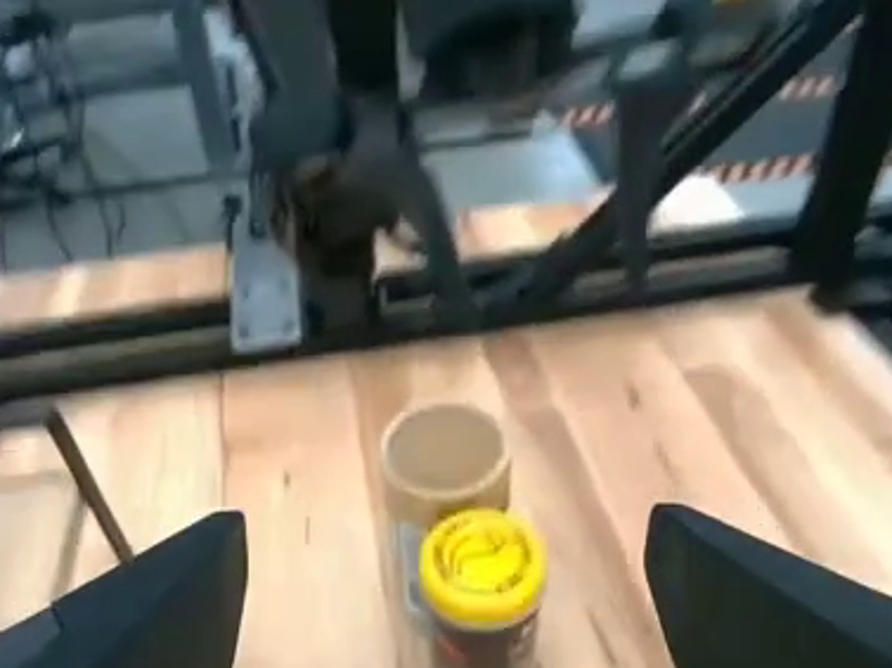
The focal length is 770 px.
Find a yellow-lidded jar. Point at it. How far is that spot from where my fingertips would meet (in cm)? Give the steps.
Where the fingertips would meet: at (458, 545), depth ≈ 11.0 cm
Yellow-lidded jar: at (483, 569), depth ≈ 29.0 cm
Forward = object depth - fingertip depth = 29.0 - 11.0 = 18.0 cm
Right of the fingertips ≈ 2.6 cm
Down from the fingertips ≈ 4.1 cm
Distance = sqrt(forward^2 + right^2 + down^2) = sqrt(18.0^2 + 2.6^2 + 4.1^2) = 18.6 cm
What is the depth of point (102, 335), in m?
0.577
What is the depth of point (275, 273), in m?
0.608
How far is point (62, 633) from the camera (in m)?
0.069
